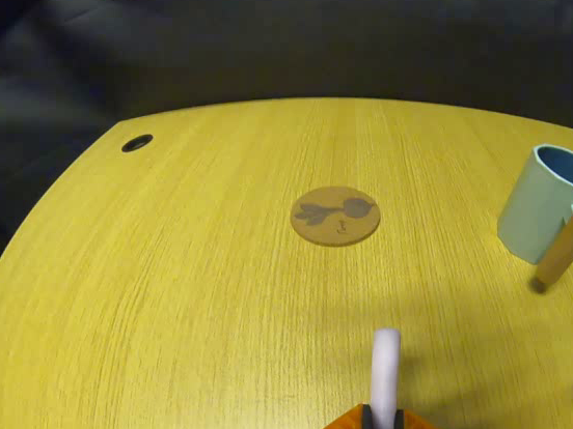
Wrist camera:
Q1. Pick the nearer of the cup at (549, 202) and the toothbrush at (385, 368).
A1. The toothbrush

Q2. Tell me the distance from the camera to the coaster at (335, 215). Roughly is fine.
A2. Approximately 27 centimetres

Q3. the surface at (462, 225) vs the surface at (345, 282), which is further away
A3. The surface at (462, 225)

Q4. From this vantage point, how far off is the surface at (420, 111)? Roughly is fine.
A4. Approximately 43 centimetres

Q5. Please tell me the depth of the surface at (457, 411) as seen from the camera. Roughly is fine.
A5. Approximately 13 centimetres

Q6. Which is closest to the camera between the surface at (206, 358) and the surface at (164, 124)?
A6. The surface at (206, 358)

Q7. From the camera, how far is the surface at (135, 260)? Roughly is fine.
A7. Approximately 25 centimetres

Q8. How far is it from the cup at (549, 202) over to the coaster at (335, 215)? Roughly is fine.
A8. Approximately 17 centimetres

